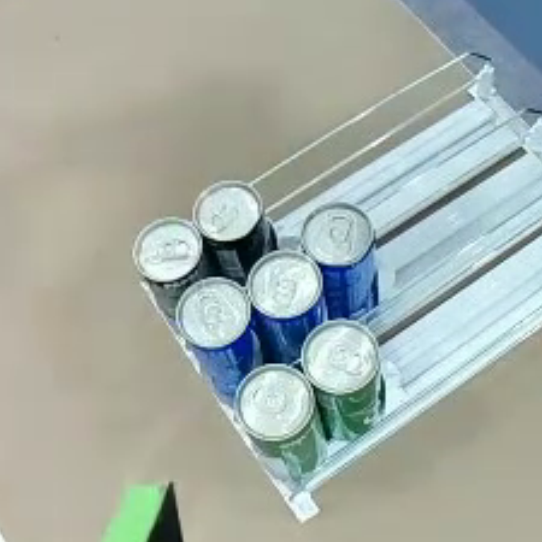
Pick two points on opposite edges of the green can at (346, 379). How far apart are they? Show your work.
True size ~ 4.6 cm
Endpoints: (313, 385), (382, 373)
Size in pixels = sqrt((382 - 313)**2 + (385 - 373)**2) = 70 px
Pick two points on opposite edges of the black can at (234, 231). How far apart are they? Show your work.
True size ~ 4.8 cm
Endpoints: (206, 243), (266, 218)
Size in pixels = sqrt((266 - 206)**2 + (243 - 218)**2) = 65 px
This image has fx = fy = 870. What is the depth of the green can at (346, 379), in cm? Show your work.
Distance = focal length * true size / size in pixels = 870 * 4.6 / 70 = 57.2 cm
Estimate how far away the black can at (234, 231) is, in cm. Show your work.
Distance = focal length * true size / size in pixels = 870 * 4.8 / 65 = 64.2 cm
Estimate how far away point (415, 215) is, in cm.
77.1
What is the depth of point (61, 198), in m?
0.783
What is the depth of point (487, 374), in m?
0.709
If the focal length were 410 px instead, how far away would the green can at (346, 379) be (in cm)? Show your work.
Distance = focal length * true size / size in pixels = 410 * 4.6 / 70 = 26.9 cm
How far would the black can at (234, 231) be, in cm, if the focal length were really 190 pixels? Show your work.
Distance = focal length * true size / size in pixels = 190 * 4.8 / 65 = 14.0 cm
